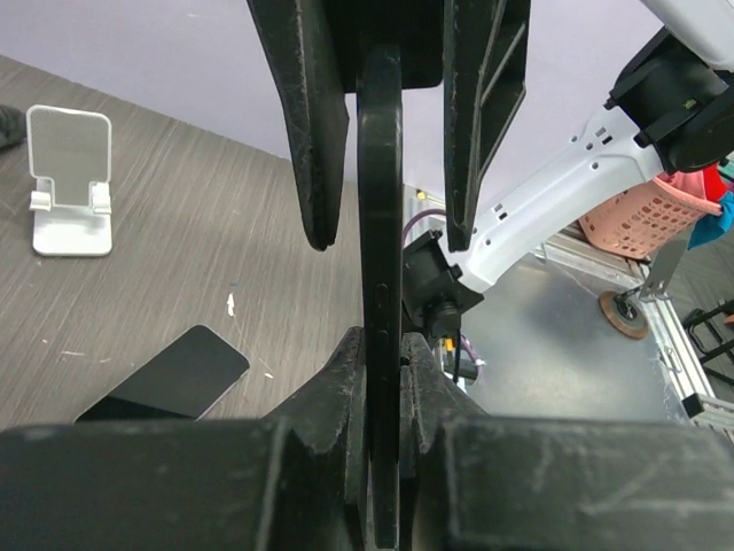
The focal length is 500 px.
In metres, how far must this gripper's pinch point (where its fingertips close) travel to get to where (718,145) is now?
0.366

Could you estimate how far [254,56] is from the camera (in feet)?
2.151

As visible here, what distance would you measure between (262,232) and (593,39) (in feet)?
1.601

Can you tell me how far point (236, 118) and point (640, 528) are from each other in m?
0.751

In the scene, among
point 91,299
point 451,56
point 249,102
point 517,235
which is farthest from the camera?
point 249,102

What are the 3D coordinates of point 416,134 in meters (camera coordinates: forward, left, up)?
(0.740, -0.075, 0.210)

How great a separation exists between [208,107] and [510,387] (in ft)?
1.825

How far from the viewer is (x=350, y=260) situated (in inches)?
25.42

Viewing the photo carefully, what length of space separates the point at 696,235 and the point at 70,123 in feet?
3.131

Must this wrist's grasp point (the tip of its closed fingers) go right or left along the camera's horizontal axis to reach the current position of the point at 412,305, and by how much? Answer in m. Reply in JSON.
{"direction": "right", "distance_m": 0.041}

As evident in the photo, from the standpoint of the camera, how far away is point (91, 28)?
25.17 inches

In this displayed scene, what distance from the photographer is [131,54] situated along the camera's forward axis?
0.660 metres

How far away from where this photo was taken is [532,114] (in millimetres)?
702

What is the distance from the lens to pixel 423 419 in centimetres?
7.7

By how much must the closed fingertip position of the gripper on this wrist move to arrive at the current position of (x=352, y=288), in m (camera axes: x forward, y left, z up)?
(0.467, 0.021, 0.003)

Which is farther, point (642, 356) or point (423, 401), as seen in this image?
point (642, 356)

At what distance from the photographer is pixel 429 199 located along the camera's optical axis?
2.642 ft

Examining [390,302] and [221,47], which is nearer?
[390,302]

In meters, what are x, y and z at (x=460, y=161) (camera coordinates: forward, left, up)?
(0.130, -0.025, 0.030)

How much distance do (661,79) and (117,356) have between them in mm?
510

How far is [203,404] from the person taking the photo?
447mm

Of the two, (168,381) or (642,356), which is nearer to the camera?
(168,381)

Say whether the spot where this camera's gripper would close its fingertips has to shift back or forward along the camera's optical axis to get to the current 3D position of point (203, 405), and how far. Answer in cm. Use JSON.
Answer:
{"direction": "forward", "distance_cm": 29.7}

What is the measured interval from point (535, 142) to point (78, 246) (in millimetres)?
611

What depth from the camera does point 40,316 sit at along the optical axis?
0.449 m

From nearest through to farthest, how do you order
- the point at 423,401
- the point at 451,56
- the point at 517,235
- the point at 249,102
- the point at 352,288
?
the point at 423,401
the point at 451,56
the point at 517,235
the point at 352,288
the point at 249,102

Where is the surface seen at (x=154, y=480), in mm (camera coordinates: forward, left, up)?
(33, 14, -13)
